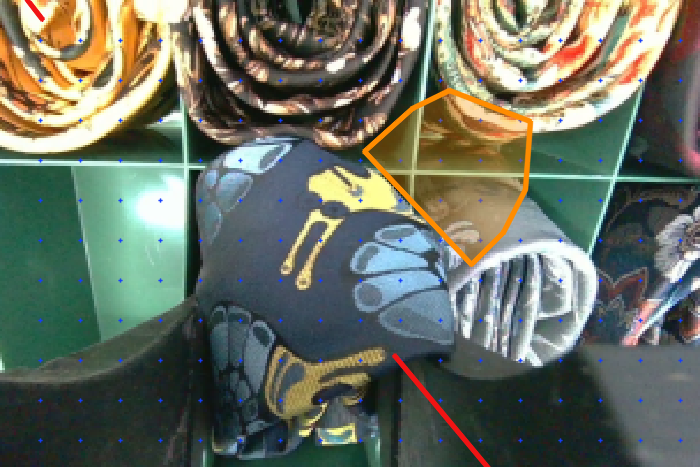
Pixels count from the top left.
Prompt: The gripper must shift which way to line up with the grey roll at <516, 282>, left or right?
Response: Right

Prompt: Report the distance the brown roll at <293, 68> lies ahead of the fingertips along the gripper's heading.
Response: 1.9 cm

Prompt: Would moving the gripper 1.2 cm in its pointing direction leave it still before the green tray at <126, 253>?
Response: Yep

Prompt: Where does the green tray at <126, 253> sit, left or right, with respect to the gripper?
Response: Left

